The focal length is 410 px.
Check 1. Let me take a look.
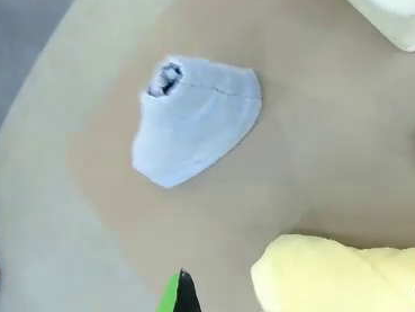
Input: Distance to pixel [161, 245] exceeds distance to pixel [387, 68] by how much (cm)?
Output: 16.7 cm.
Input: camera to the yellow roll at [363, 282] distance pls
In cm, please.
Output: 35.9 cm.
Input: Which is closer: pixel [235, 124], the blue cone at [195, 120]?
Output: The blue cone at [195, 120].
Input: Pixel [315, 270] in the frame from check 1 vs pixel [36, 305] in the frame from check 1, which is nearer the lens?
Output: Pixel [315, 270] in the frame from check 1.
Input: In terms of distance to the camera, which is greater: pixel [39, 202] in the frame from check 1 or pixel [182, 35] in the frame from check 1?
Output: Pixel [39, 202] in the frame from check 1.
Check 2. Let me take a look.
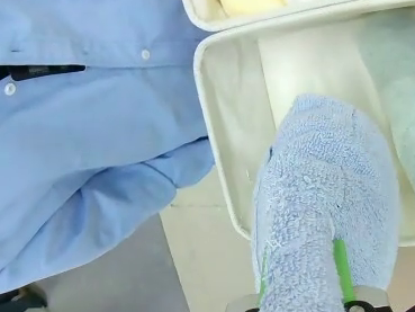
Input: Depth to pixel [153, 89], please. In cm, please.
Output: 47.9 cm.
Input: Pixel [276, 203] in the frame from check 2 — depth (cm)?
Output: 14.7 cm.
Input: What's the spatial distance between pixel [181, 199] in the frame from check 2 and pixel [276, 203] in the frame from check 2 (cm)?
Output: 168.3 cm.
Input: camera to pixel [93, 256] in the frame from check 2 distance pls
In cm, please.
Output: 51.1 cm.
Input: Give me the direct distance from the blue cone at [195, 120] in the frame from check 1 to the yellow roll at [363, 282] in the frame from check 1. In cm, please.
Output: 22.0 cm.
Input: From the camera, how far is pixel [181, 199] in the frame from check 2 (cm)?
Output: 181.4 cm.
